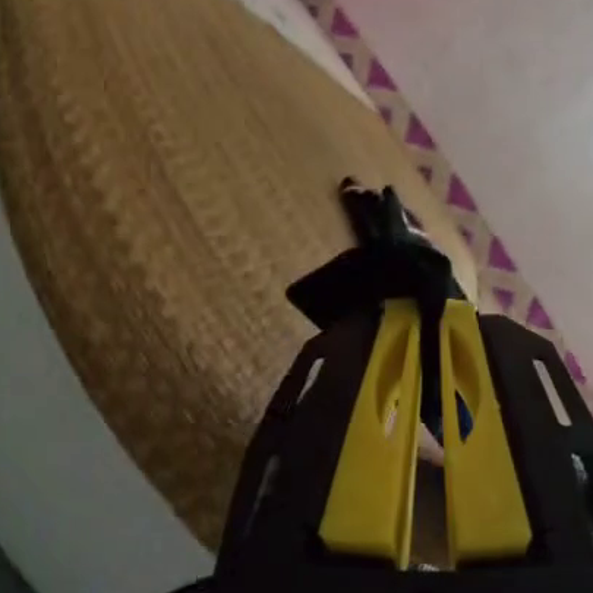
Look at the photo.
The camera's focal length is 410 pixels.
The actual distance between the surface at <587, 60> and the surface at <549, 237> is close to 3.7 feet.
The surface at <516, 120> and the surface at <432, 120> sit about 1.7 feet from each other.
The z-distance from the camera to the surface at <423, 66> is 7.2 feet.
The camera sees the surface at <516, 120> at a depth of 6.7 feet.
The distance from the camera to the surface at <526, 235> is 7.3 feet.
From the viewpoint of this photo, the surface at <464, 161> is 7.4 feet away.
A straight line from the surface at <526, 235> to the surface at <423, 66> would be 4.0 feet long.
The distance from the camera to the surface at <587, 60> is 5.7 feet.
